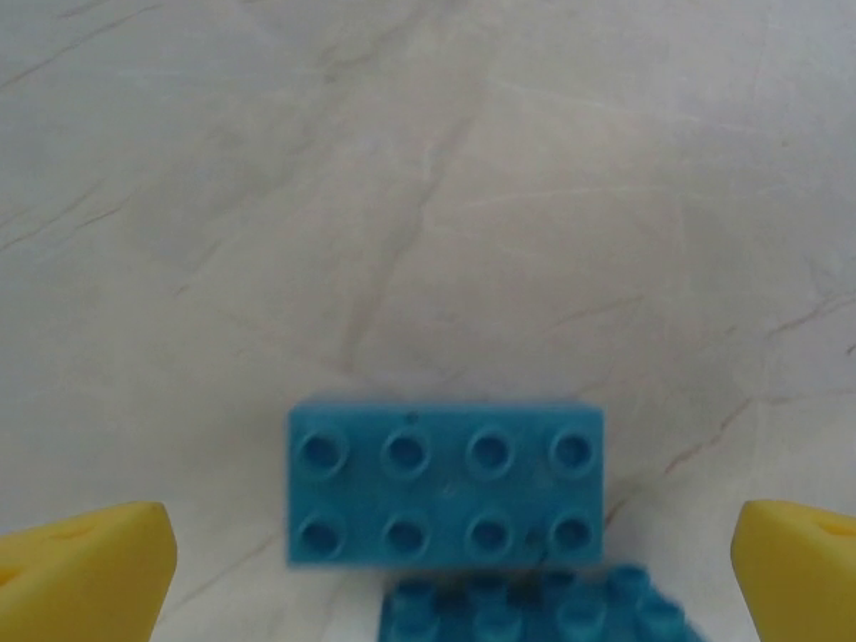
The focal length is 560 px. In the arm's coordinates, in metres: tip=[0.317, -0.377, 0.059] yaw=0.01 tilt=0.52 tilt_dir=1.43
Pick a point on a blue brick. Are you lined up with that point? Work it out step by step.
Blue brick: pixel (417, 485)
Going straight down, the gripper lands at: (444, 504)
Error right in the image ~ -0.005 m
Error up in the image ~ 0.004 m
Image right, in the arm's axes = (cos(yaw), sin(yaw)) = (cos(0.01), sin(0.01)) = (1.000, 0.010)
Image up, in the arm's axes = (-sin(yaw), cos(yaw)) = (-0.010, 1.000)
Move = error right * image right + error up * image up = -0.005 * (1.000, 0.010) + 0.004 * (-0.010, 1.000) = (-0.005, 0.004) m
Target = tip + move = (0.317, -0.377) + (-0.005, 0.004) = (0.312, -0.373) m
Distance to move = sqrt((-0.005)**2 + 0.004**2) = 0.006 m
Lined up (within 0.02 m)? 0.006 < 0.02, so yes
